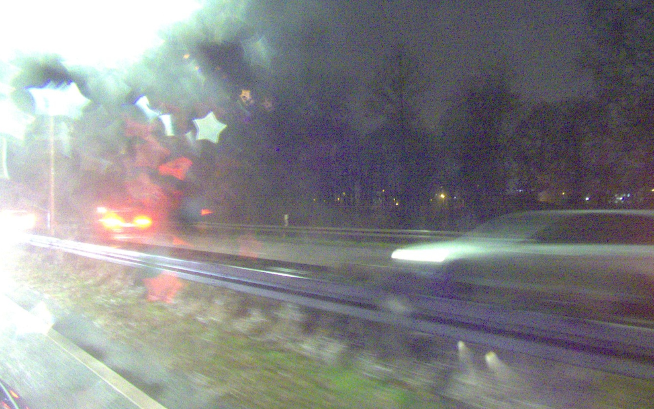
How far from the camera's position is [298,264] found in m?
11.1

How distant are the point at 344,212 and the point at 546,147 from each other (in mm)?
14547

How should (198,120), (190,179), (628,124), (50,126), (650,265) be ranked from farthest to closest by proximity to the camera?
(198,120) > (190,179) > (628,124) > (50,126) > (650,265)

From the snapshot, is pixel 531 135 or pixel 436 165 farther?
pixel 436 165

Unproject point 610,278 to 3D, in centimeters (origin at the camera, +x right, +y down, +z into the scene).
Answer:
(344, 88, 484)

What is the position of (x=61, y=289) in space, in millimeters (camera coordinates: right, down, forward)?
(-4853, 1509, 7382)

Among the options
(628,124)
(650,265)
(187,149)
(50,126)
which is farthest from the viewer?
(187,149)

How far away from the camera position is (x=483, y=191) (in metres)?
27.9

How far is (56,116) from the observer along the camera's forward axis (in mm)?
11537

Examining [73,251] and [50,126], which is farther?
[50,126]

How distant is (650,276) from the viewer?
459 centimetres

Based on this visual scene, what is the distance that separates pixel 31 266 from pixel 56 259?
814 millimetres

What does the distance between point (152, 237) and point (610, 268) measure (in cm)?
1470

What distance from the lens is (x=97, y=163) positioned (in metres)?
41.2

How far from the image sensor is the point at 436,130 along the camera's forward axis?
41.6 meters

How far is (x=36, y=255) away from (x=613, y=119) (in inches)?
1100

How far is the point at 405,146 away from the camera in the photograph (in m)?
42.1

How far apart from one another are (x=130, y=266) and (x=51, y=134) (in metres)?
6.84

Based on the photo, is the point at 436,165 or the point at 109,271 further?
the point at 436,165

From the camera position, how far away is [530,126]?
27132 mm

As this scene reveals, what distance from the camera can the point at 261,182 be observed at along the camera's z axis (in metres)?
27.0

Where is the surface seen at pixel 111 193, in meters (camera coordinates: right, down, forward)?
(-23.09, -1.13, 43.05)

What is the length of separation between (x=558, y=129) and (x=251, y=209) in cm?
2094
